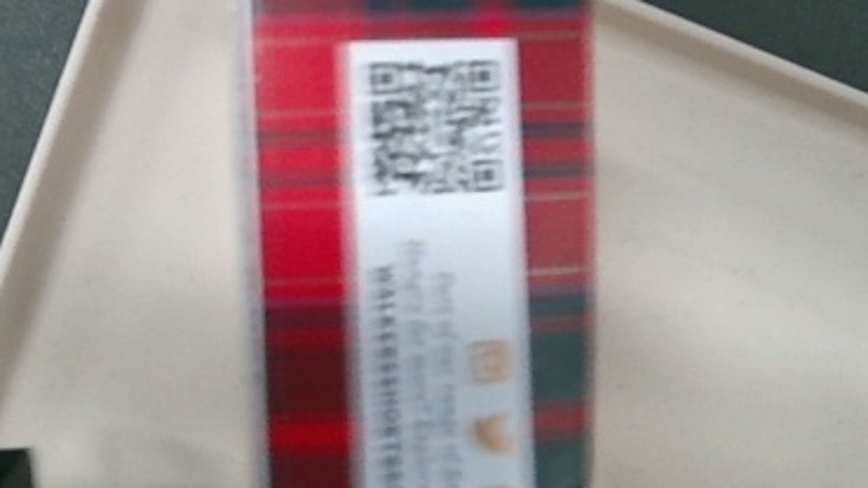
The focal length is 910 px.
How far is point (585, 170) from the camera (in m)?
0.107
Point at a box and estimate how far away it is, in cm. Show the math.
Pixel: (421, 369)
Edge pixels: (260, 331), (591, 323)
Size in the image = √((591 - 260)² + (331 - 323)²) = 331 px
True size ≈ 3.9 cm
Depth = focal length × true size / size in the image = 910 × 3.9 / 331 = 10.7 cm
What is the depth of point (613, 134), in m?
0.213
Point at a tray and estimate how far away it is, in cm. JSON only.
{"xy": [803, 343], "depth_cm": 21.9}
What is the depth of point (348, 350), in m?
0.106
